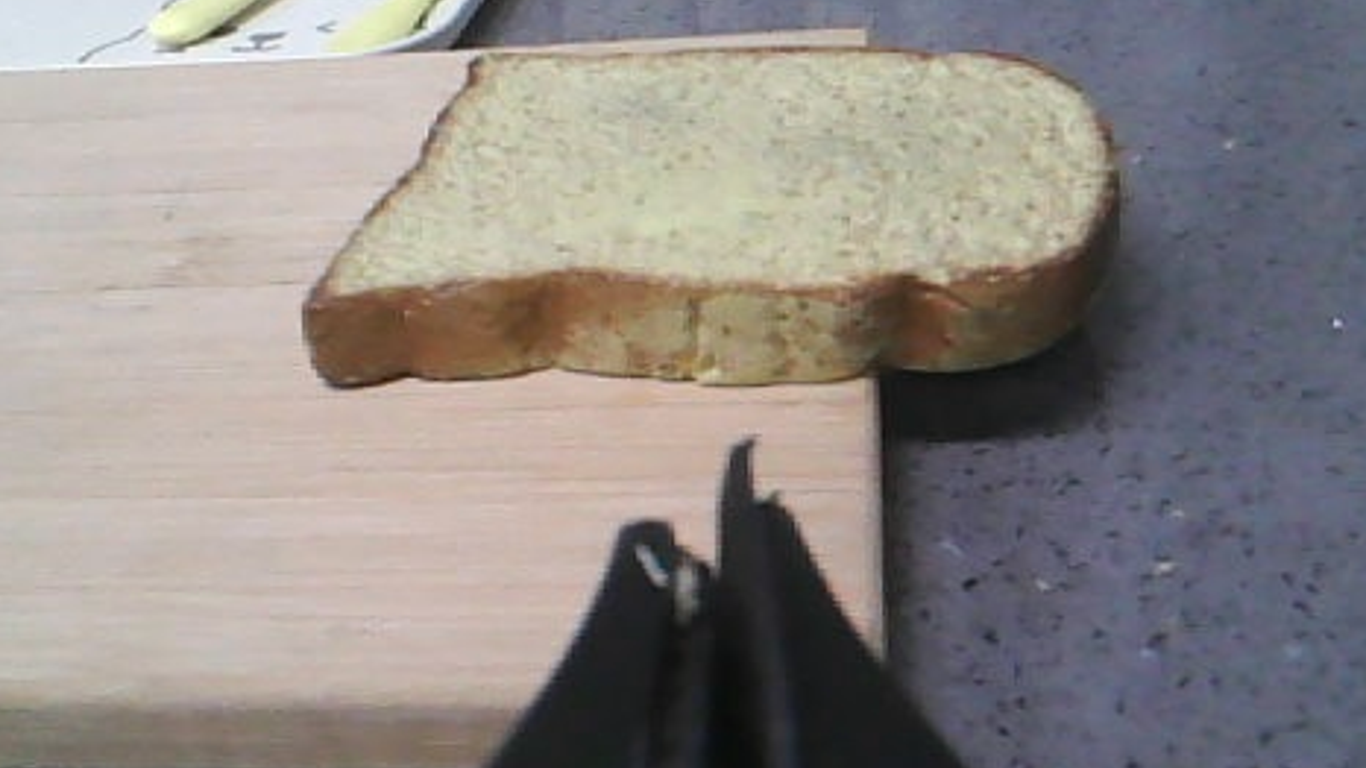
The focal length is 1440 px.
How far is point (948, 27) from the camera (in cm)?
43.2
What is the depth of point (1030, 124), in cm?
28.9
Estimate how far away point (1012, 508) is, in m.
0.236
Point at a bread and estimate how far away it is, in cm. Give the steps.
Position in the image: (737, 209)
Opposite edges: (364, 216), (1115, 216)
Size in pixels = 1115 - 364 = 751 px
Actual size ≈ 13.8 cm
Distance from the camera = focal length · actual size / size in pixels = 1440 · 13.8 / 751 = 26.5 cm
